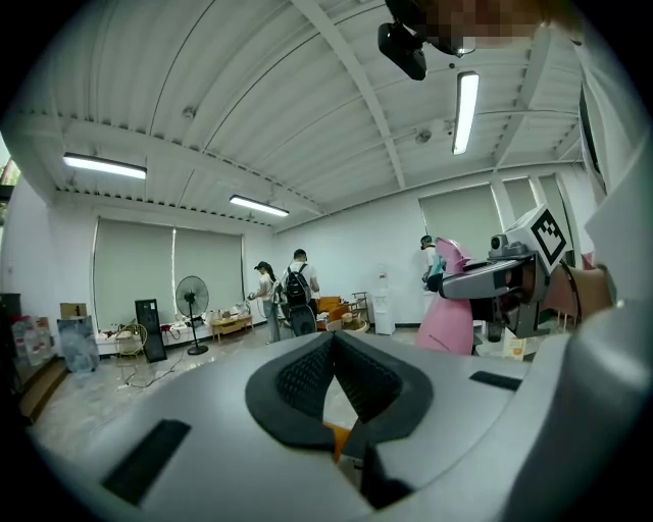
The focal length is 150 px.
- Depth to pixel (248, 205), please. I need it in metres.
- 2.289 metres
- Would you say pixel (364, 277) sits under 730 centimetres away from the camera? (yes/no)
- yes
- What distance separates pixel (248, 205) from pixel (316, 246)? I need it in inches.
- 76.1 inches
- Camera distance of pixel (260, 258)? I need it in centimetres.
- 418.8 centimetres
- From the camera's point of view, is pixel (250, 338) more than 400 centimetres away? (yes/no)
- no
